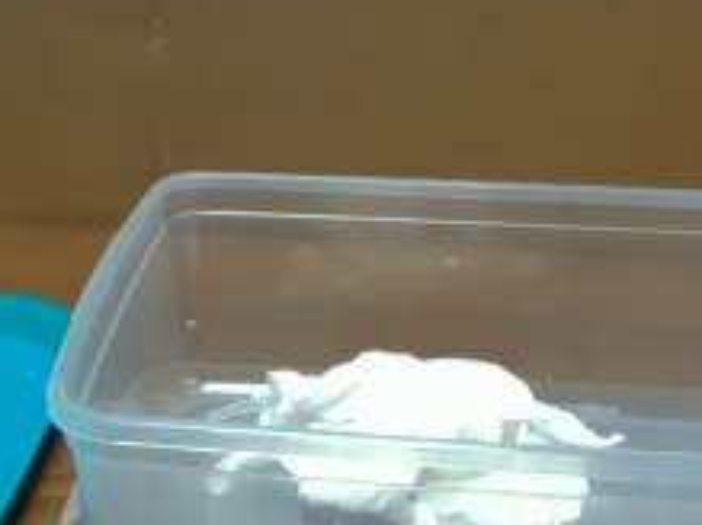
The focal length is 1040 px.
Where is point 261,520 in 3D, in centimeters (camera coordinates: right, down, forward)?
(-2.4, 6.9, 27.7)

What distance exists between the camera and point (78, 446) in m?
0.269

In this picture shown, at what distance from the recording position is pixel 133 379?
0.360 m

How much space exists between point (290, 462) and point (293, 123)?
0.363 meters

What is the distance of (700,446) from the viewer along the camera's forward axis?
17.17 inches

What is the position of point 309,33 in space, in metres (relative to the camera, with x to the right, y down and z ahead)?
(-0.024, -0.127, 0.582)

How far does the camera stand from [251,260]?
0.426 meters

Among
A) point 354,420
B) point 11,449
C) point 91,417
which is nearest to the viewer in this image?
point 91,417

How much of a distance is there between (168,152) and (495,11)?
0.205 meters

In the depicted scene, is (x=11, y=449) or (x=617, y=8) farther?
(x=617, y=8)

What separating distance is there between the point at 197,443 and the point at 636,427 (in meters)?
0.241

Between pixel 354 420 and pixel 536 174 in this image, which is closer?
pixel 354 420

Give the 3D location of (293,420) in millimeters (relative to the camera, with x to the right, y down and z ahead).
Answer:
(-21, 55, 362)

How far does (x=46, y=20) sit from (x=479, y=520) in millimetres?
429

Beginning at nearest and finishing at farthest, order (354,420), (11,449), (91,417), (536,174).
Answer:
(91,417)
(354,420)
(11,449)
(536,174)

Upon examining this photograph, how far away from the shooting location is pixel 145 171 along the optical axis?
0.624 m

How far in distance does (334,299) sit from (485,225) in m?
0.069

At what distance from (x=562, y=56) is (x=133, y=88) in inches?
9.58

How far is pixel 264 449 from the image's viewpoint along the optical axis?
0.869 feet

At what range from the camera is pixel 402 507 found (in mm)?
274

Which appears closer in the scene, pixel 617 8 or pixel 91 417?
pixel 91 417

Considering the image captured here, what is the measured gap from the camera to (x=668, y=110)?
1.926ft

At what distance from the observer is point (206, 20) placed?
58.3 cm
